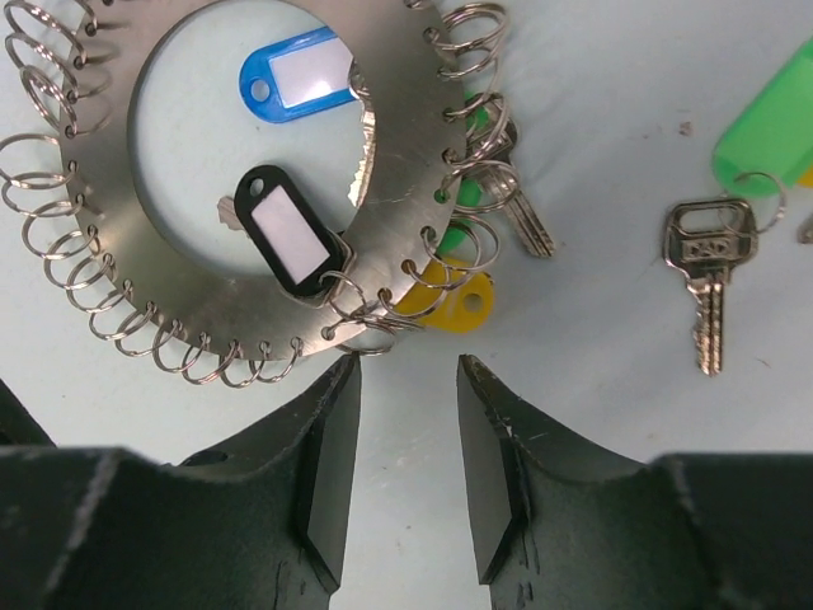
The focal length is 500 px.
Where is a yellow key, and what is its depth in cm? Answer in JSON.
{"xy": [464, 311], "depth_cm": 15.9}
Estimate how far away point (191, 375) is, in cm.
18.2
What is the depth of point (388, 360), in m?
0.170
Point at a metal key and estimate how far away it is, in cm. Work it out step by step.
Location: (706, 257)
Edge pixels: (699, 368), (715, 199)
Size in pixels = sqrt((715 - 699)**2 + (368 - 199)**2) = 170 px
Real size ~ 5.1 cm
Distance = focal length * real size / size in pixels = 500 * 5.1 / 170 = 15.0 cm
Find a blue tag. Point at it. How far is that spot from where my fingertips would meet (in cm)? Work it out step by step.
Where the fingertips would meet: at (408, 364), depth ~ 14.9 cm
Blue tag: at (292, 79), depth ~ 15.4 cm
Ahead = object depth - fingertip depth = 15.4 - 14.9 = 0.5 cm
Right of the fingertips ~ -3.6 cm
Down from the fingertips ~ -8.8 cm
Distance = sqrt(ahead**2 + right**2 + down**2) = sqrt(0.5**2 + (-3.6)**2 + (-8.8)**2) = 9.5 cm
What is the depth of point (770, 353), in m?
0.151
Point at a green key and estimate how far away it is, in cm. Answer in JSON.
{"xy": [769, 140], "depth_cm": 13.7}
